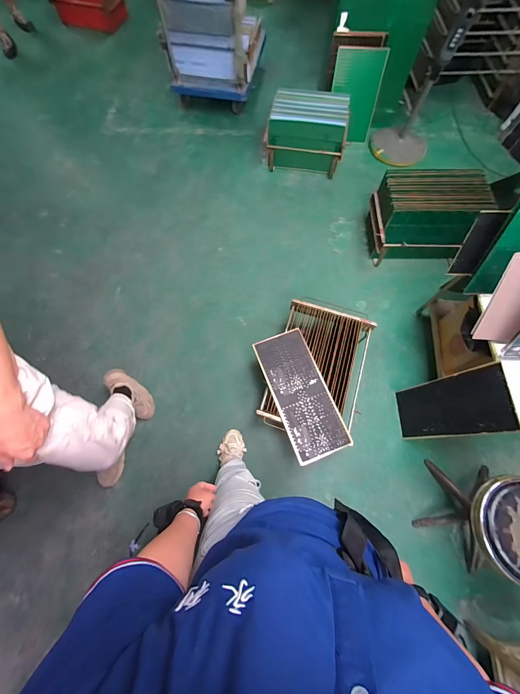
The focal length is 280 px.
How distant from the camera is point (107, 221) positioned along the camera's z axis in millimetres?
1670

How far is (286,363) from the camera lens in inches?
47.09

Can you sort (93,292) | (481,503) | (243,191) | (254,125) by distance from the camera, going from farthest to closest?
(254,125) > (243,191) > (93,292) > (481,503)

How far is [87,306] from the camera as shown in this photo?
60.28 inches

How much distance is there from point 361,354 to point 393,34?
177.3 centimetres

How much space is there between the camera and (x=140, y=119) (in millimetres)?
1992

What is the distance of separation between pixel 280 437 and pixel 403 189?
1.35m

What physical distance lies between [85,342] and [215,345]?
0.68 meters

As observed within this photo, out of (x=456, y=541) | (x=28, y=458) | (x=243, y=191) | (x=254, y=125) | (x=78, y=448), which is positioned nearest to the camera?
(x=28, y=458)

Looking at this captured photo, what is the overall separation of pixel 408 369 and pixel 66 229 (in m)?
2.09

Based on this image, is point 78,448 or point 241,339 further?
point 241,339

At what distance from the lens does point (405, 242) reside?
146.5 centimetres

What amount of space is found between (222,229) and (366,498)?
162.0 centimetres

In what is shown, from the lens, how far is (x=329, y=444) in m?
1.08

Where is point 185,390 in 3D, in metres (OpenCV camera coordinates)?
(-0.372, 0.215, 1.378)

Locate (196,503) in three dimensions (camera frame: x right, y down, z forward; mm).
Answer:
(-127, 312, 552)

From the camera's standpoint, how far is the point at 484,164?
1.65m

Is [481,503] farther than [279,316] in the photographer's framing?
No

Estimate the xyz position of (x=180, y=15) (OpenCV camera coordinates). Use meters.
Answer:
(-0.464, -1.932, 1.610)

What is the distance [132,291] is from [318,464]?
1.35 meters

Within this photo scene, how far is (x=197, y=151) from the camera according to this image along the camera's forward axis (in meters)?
1.84

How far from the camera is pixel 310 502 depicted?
1.576 feet

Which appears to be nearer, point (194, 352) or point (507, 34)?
point (194, 352)
